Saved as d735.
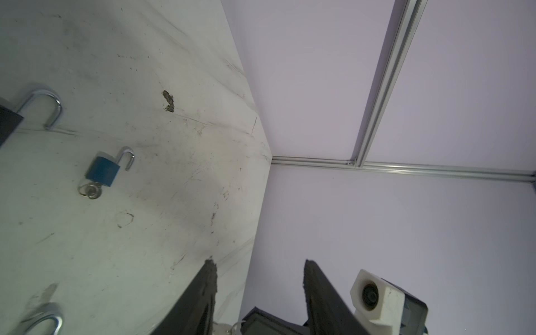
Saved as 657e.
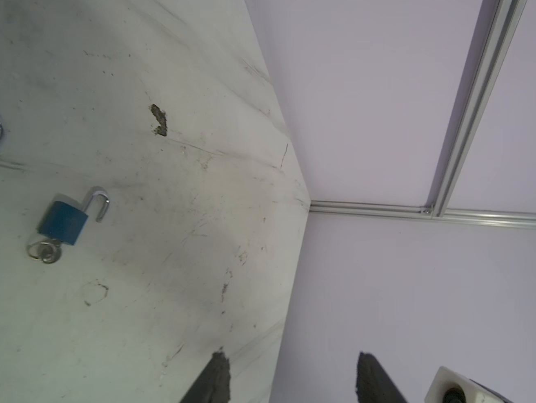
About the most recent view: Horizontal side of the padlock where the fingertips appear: right
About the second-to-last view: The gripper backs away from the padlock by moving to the right.
